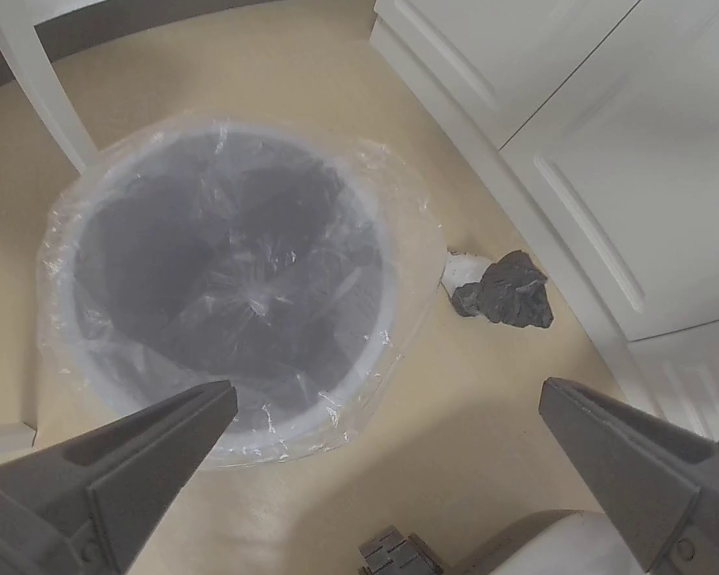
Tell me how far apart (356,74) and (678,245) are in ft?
2.073

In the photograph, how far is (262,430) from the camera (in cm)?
18.9

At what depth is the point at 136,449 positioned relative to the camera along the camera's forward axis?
6.1 centimetres

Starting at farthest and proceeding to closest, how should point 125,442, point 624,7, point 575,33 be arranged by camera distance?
point 575,33
point 624,7
point 125,442

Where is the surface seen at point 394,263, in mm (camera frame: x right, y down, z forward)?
(24, -17, 240)

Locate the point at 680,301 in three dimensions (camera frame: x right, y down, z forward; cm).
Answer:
(45.5, 4.4, 36.8)

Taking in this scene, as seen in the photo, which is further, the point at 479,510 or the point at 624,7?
the point at 479,510

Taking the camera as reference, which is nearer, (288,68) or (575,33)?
(575,33)

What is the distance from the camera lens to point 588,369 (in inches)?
21.62

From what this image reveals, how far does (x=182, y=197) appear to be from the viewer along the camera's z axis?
24.7 cm

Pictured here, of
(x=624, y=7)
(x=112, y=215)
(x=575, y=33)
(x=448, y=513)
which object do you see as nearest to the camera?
(x=112, y=215)

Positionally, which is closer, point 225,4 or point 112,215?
point 112,215

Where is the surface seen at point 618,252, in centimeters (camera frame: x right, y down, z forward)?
(39.1, -3.7, 42.8)

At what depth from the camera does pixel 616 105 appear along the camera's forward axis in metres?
0.307

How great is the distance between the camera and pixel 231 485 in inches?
15.12

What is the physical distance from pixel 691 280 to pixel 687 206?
0.112 m

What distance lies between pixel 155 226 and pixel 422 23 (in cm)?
54.7

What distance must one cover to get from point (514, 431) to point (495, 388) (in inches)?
3.05

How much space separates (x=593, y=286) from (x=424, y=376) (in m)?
0.328

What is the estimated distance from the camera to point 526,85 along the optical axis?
0.393 m

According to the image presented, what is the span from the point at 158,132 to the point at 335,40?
57.7 centimetres

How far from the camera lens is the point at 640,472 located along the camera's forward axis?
5.1cm

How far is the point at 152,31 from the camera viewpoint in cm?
49.7
